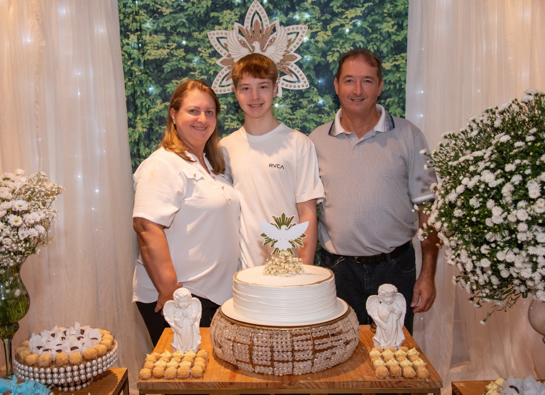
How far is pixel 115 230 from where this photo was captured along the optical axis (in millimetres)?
2990

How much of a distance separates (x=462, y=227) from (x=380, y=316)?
1.50 feet

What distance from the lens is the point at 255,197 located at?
2.45 metres

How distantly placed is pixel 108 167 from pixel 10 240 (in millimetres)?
1322

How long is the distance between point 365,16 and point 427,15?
1.26 ft

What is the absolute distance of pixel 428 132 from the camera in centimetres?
303

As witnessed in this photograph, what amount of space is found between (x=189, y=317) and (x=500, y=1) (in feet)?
7.93

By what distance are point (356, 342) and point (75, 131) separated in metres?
2.02

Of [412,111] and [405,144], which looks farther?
[412,111]

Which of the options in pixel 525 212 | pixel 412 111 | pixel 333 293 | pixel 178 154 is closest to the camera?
pixel 525 212

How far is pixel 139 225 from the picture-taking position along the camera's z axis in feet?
7.00

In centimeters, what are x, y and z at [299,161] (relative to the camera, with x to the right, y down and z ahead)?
(14, -19, 250)

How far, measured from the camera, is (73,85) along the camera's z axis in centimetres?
275

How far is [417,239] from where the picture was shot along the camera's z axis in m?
3.02

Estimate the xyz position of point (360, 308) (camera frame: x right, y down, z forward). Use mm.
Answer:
(468, 589, 2551)

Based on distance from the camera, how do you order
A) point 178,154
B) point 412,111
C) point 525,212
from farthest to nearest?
point 412,111 > point 178,154 > point 525,212

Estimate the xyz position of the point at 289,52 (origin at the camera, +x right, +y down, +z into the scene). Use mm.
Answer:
(112, -947, 3146)

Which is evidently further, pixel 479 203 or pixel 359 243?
pixel 359 243

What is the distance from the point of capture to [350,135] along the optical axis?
8.43 feet

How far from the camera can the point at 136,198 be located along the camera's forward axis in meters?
2.17

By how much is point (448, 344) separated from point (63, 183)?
253cm

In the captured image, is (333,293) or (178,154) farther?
(178,154)

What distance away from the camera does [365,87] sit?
254cm
